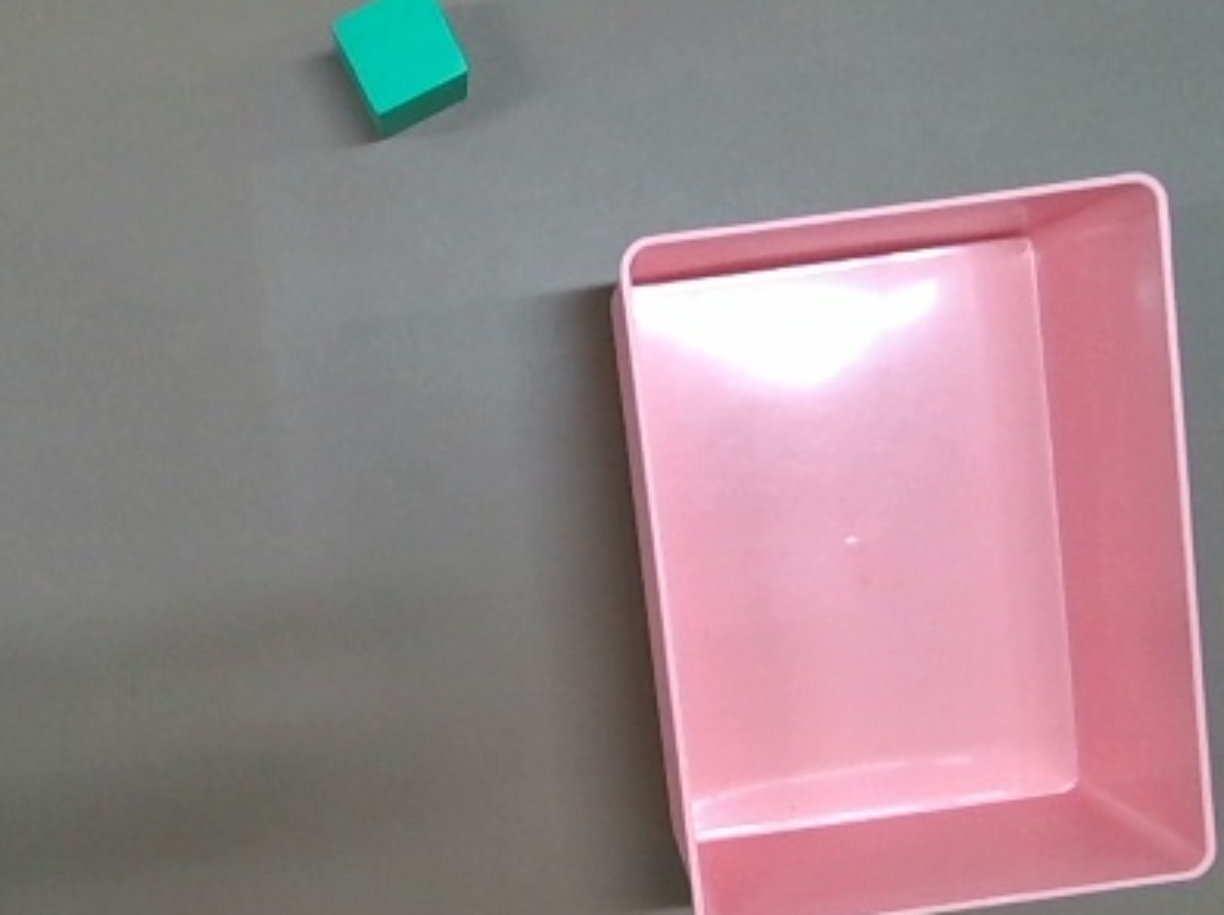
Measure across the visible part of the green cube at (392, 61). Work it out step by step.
Actual span ≈ 5.3 cm
Endpoints: (353, 81), (454, 31)
Span in pixels = √((454 − 353)² + (81 − 31)²) = 113 px
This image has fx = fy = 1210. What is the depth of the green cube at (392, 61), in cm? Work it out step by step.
Distance = focal length × actual span / span in pixels = 1210 × 5.3 / 113 = 56.8 cm
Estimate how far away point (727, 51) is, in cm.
61.4
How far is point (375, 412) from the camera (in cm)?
63.1
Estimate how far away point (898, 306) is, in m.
0.625
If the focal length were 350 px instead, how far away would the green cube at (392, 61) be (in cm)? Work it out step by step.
Distance = focal length × actual span / span in pixels = 350 × 5.3 / 113 = 16.4 cm
